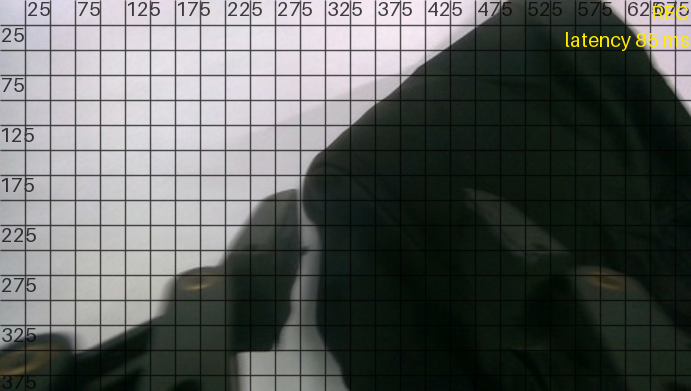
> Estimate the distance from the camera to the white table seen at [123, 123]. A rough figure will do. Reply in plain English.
Roughly 12 centimetres.
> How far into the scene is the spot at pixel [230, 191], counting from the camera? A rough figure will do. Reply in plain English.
13 centimetres, roughly.
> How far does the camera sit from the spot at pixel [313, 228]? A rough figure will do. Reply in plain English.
Looks like 12 centimetres.
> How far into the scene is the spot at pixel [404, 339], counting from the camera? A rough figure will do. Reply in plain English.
11 centimetres, roughly.
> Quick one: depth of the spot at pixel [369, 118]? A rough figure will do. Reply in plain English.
It's roughly 14 centimetres from the lens.
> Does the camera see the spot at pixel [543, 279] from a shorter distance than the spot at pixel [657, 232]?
yep
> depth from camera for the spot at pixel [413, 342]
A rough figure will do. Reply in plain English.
I'd estimate 11 centimetres.
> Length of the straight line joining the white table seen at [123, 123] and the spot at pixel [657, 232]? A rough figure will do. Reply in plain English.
My estimate is 25 centimetres.
